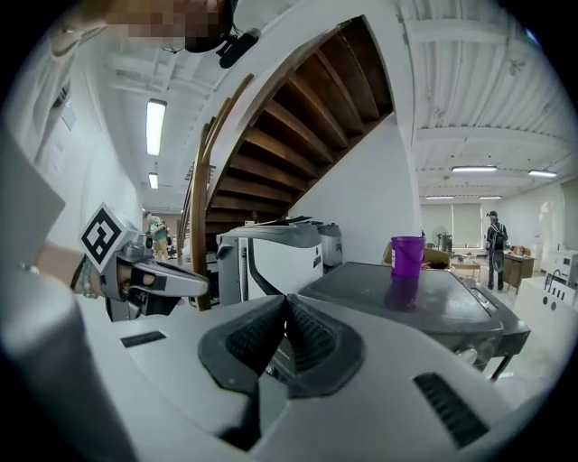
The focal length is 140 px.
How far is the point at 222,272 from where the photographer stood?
0.846 metres

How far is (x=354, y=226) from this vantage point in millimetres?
1581

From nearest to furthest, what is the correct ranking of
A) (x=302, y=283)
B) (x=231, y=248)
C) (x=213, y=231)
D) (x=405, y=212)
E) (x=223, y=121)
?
1. (x=302, y=283)
2. (x=231, y=248)
3. (x=223, y=121)
4. (x=405, y=212)
5. (x=213, y=231)

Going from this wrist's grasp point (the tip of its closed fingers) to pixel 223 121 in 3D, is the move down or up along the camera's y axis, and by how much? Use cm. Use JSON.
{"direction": "up", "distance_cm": 108.5}

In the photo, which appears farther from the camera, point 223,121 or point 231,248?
point 223,121

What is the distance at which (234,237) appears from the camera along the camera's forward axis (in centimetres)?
78.0

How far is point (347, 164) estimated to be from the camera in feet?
5.208

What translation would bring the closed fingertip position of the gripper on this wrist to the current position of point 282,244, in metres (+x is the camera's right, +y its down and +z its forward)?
(-0.029, 0.022, 0.556)

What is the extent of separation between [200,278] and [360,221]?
169.2 cm

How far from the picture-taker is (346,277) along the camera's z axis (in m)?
0.547

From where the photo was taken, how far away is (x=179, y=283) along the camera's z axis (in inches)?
5.72

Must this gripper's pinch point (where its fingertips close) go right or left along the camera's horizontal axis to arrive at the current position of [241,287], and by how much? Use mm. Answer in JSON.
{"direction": "left", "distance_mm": 271}

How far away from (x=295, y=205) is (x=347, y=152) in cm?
106.3

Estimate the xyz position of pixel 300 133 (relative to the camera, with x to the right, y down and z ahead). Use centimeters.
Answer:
(10.0, -88.4, 111.2)

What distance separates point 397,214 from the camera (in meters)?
1.277

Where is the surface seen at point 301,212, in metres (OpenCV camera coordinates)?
(0.178, -0.250, 2.047)

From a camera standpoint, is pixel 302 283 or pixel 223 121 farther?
pixel 223 121

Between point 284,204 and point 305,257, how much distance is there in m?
1.575

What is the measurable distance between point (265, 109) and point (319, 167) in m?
1.167

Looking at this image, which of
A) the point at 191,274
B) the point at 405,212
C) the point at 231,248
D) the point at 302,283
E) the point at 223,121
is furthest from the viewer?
the point at 405,212

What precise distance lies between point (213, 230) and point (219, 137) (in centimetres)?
117.6

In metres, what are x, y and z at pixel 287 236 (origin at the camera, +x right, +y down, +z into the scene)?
(-0.009, 0.041, 0.687)

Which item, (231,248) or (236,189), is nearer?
(231,248)

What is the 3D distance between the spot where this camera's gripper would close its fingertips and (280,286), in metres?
0.589

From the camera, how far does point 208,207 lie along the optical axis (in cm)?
135.8

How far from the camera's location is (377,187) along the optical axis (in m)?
1.400

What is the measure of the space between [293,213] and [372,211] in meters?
1.150
